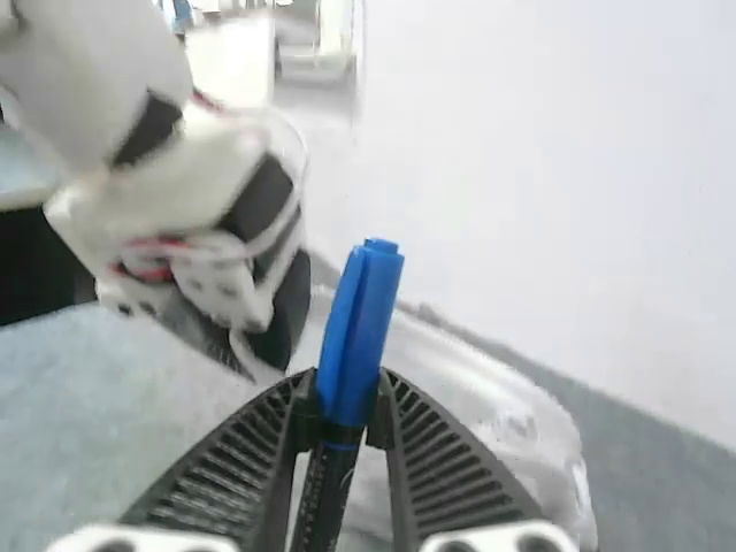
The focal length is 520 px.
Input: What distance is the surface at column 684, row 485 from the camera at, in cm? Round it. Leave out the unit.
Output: 35
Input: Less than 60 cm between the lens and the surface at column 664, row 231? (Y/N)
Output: Y.
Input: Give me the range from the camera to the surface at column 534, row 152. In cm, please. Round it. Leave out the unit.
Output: 43
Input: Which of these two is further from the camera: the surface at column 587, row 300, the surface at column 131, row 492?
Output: surface at column 587, row 300
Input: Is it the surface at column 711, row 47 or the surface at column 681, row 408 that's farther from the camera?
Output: surface at column 681, row 408
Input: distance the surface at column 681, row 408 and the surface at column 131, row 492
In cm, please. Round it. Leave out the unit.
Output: 39
